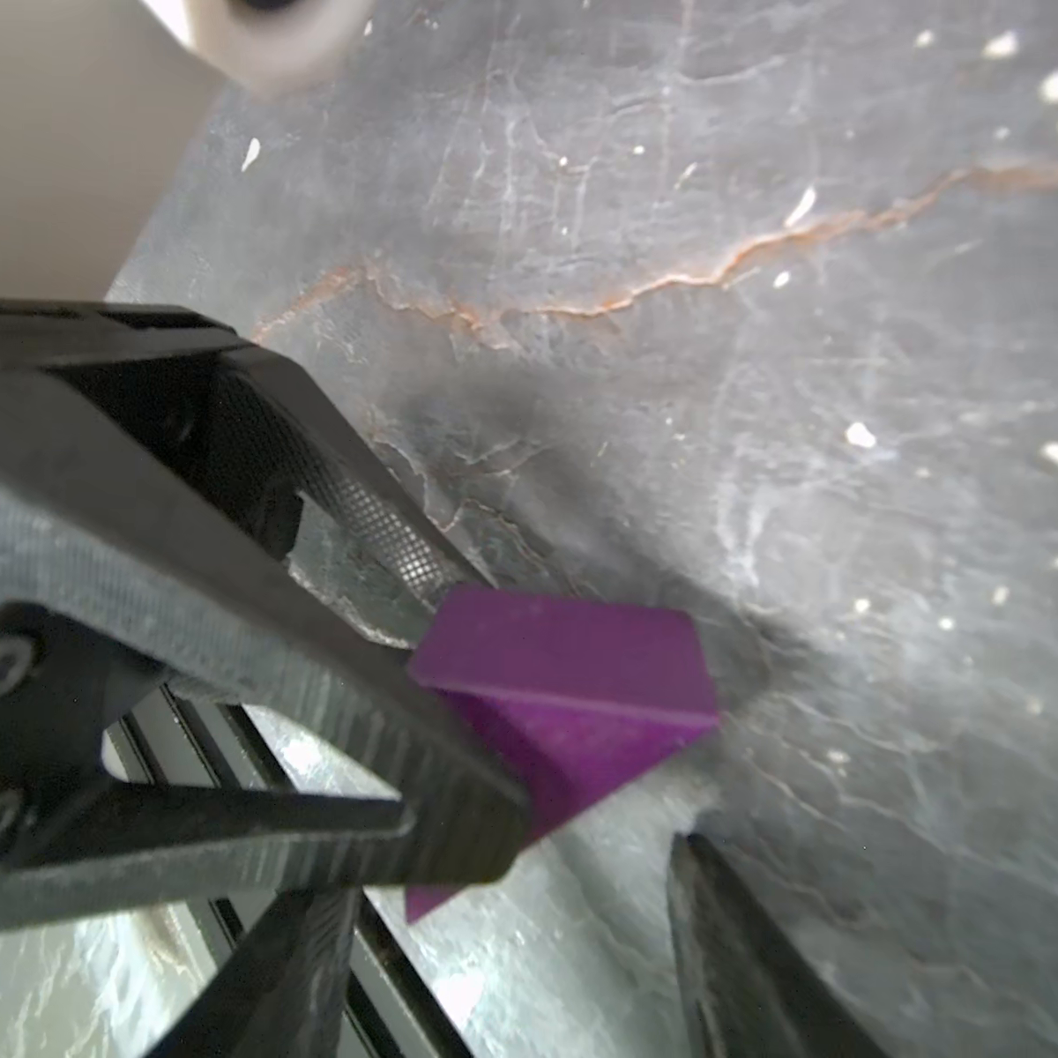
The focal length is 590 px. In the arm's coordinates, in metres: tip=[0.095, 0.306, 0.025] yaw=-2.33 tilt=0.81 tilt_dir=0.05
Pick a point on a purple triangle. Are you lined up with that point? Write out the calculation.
Purple triangle: at (581, 689)
Going straight down, the gripper lands at: (576, 827)
Gap right in the image ≈ 0.018 m
Gap up in the image ≈ 0.029 m
Image right, in the arm's axes = (cos(yaw), sin(yaw)) = (cos(-2.33), sin(-2.33)) = (-0.688, -0.725)
Image up, in the arm's axes = (-sin(yaw), cos(yaw)) = (0.725, -0.688)
Move = gap right · image right + gap up · image up = 0.018 · (-0.688, -0.725) + 0.029 · (0.725, -0.688) = (0.009, -0.033) m
Target = tip + move = (0.095, 0.306) + (0.009, -0.033) = (0.104, 0.273) m
Length of the move = √(0.009² + (-0.033)²) = 0.034 m
Lined up (within 0.02 m)? 0.034 ≥ 0.02, so no
